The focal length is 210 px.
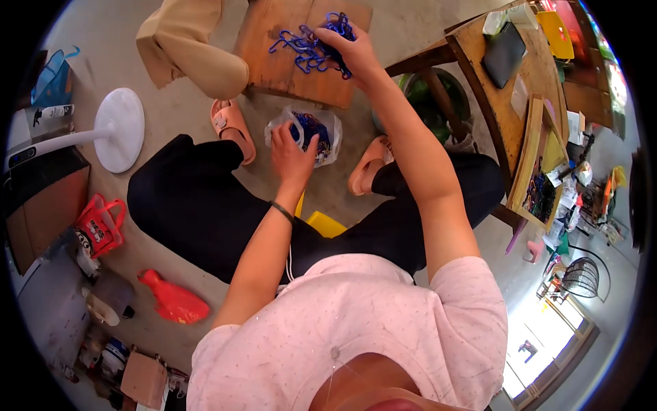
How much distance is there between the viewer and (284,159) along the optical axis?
0.41 metres

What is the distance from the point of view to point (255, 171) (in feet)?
2.44

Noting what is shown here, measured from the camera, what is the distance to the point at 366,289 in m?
0.22

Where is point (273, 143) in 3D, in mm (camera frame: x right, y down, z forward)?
(-108, -121, 421)

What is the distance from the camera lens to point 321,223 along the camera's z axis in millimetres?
557

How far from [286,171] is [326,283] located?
0.25 metres

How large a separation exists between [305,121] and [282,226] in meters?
0.43

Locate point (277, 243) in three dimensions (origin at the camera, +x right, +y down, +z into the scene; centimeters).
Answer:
(-8.3, 7.2, 34.8)

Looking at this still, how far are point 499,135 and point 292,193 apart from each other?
1.483 ft

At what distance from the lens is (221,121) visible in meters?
0.58

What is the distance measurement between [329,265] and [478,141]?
3.496 feet

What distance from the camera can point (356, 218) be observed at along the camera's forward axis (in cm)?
82.8

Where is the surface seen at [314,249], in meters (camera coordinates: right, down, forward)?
(-0.032, 0.138, 0.594)

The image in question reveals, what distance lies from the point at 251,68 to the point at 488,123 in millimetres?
525

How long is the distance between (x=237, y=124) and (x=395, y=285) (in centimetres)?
64.2

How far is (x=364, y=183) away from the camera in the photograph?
0.70 meters

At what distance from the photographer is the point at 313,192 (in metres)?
0.81

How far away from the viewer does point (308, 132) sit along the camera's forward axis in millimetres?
674
